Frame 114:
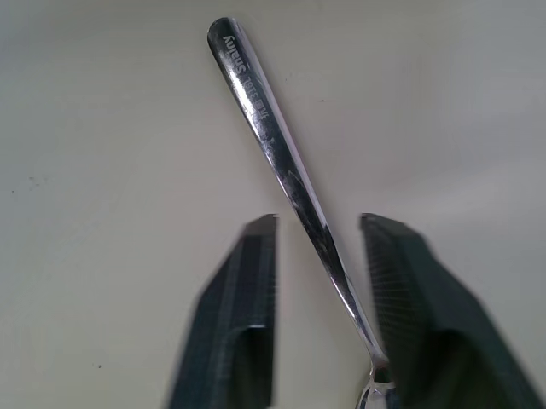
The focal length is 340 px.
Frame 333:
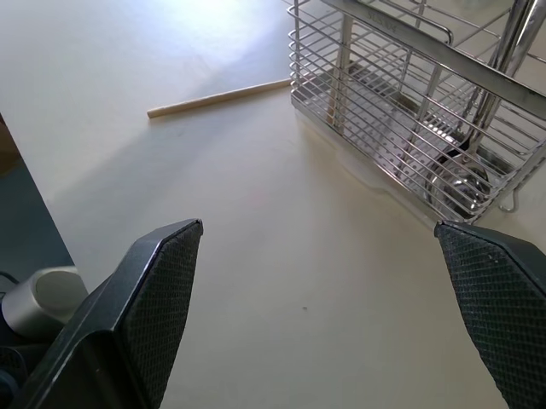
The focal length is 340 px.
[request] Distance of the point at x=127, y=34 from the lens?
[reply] Approximately 47.2 cm
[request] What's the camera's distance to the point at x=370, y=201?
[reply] Approximately 28.5 cm
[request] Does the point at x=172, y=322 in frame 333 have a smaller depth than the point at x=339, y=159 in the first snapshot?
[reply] Yes
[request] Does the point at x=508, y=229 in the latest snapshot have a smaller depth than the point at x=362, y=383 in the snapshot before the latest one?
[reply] No
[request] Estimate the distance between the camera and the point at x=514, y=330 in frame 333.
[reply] Approximately 6.8 cm
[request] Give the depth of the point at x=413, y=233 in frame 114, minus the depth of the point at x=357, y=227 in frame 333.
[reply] -19.2 cm
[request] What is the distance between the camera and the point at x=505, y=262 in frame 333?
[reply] Approximately 7.1 cm
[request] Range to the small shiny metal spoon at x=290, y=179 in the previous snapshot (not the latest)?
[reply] Approximately 11.1 cm
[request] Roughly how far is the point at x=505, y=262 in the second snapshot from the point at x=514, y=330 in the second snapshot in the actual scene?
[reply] Approximately 1.4 cm
